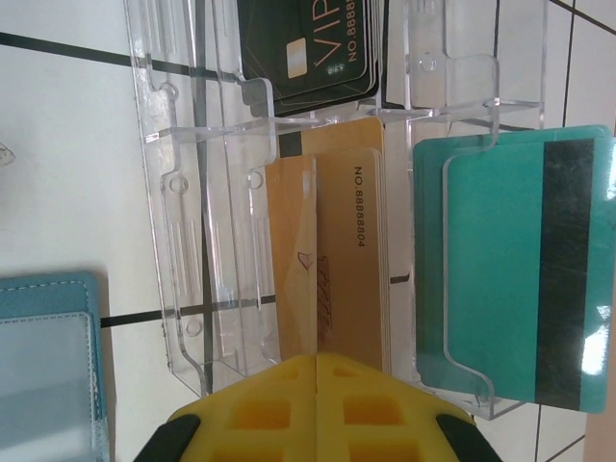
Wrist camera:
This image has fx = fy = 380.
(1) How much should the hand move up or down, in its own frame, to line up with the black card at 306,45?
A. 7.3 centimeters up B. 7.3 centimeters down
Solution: A
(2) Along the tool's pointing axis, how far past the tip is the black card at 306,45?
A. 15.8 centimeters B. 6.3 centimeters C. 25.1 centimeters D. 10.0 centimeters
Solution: B
